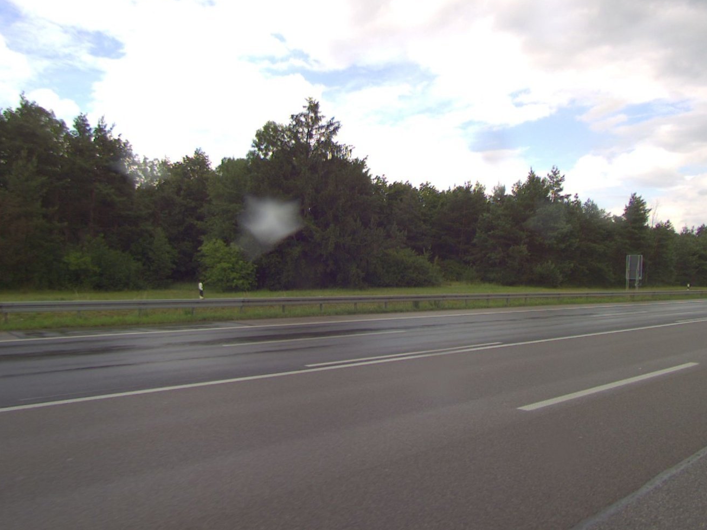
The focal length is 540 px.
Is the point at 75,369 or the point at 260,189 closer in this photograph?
the point at 75,369

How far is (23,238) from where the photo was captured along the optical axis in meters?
30.7

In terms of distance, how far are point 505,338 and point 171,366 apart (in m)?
8.51

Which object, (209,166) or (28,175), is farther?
(209,166)

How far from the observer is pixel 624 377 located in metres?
8.44

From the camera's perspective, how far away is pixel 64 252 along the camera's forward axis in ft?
103

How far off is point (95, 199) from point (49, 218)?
4001 mm

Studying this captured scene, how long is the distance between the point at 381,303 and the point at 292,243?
1238 cm

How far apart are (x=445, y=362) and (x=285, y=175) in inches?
1190

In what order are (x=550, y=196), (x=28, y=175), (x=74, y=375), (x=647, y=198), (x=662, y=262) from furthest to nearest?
(x=662, y=262), (x=647, y=198), (x=550, y=196), (x=28, y=175), (x=74, y=375)

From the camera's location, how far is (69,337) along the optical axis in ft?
43.4

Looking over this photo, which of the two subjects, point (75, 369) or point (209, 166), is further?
point (209, 166)

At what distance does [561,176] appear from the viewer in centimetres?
6431

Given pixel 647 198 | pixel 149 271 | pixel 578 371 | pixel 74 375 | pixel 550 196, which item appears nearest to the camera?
pixel 74 375

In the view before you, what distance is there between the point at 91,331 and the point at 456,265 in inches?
2021

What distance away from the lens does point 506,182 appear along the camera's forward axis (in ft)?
196

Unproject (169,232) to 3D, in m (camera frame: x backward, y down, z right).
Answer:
(-41.79, -2.49, -14.50)

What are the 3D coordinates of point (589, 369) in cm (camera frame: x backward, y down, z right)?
(-910, 168, 391)

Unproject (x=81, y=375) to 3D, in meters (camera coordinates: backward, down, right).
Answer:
(-8.07, 1.64, -4.20)

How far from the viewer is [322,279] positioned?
40527 mm

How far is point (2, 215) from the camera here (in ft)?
110

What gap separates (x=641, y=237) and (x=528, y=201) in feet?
71.8

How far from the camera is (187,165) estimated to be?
172 feet
